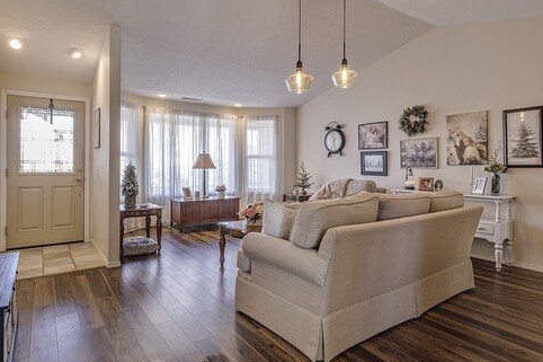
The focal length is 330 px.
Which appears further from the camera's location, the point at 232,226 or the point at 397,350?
the point at 232,226

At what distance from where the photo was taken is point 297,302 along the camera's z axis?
2198mm

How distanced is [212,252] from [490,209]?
3.55 metres

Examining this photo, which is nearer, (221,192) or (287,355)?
(287,355)

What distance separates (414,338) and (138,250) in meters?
3.15

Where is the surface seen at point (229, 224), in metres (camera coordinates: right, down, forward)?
(-0.51, 0.51, 3.85)

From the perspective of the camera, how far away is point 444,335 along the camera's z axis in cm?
249

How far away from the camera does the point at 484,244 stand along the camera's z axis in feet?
14.8

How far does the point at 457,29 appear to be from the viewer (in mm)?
4489

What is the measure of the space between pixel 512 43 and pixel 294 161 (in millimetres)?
4089

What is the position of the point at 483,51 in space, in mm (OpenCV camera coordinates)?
(2624, -1630, 4320)

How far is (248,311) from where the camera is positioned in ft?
8.43

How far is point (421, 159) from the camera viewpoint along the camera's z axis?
16.4ft

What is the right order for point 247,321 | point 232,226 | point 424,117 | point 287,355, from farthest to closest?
point 424,117
point 232,226
point 247,321
point 287,355

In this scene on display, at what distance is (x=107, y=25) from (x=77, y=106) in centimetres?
163

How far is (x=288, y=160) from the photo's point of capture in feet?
23.6

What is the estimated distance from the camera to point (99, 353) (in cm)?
201

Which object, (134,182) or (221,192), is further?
(221,192)

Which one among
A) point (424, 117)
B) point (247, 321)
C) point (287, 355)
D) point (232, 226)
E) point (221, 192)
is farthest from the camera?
point (221, 192)

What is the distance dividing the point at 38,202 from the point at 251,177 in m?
4.00

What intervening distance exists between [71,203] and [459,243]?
188 inches

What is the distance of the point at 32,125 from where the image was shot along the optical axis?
4.16 m

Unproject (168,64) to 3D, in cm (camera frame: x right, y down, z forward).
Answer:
(-147, -165, 444)
